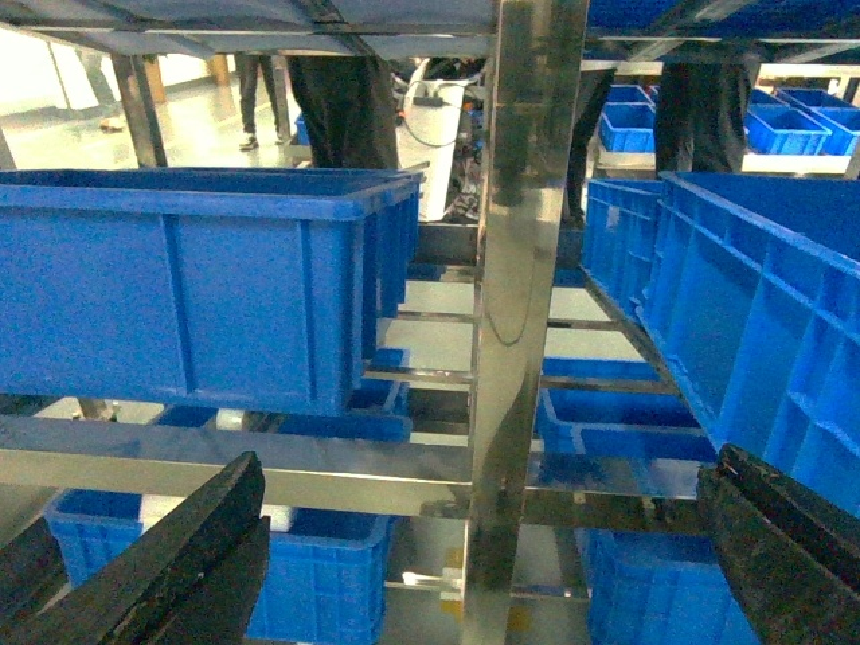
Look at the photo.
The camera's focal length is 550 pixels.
<question>hmm, the blue crate at (203, 282)... left of my hand or right? Format: JSON</question>
<answer>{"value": "left"}</answer>
<question>The blue crate at (203, 282): still ahead of the fingertips after they advance 13 cm in the direction they face? Format: JSON</question>
<answer>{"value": true}</answer>
